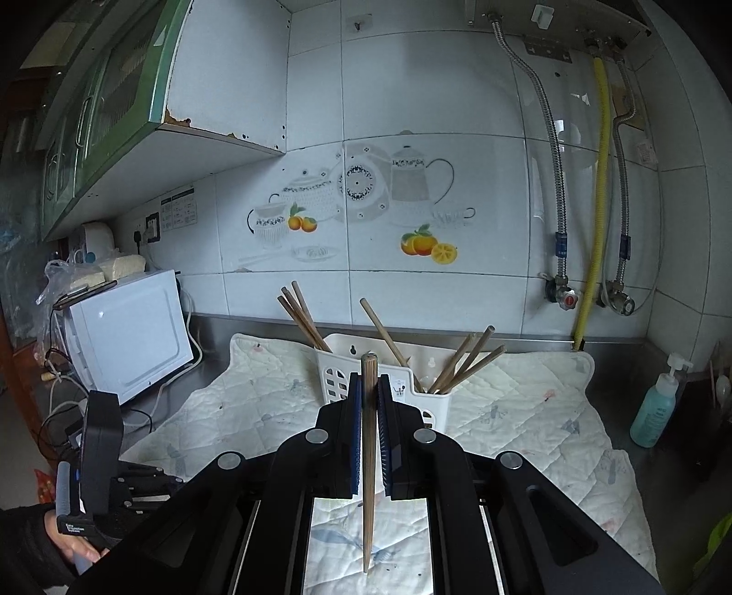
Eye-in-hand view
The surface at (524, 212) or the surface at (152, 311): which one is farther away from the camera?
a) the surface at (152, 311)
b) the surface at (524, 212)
a
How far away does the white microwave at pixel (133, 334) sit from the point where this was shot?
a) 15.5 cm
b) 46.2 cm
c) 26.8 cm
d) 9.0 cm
b
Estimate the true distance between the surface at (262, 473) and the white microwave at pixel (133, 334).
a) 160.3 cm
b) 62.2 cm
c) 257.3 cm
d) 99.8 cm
b
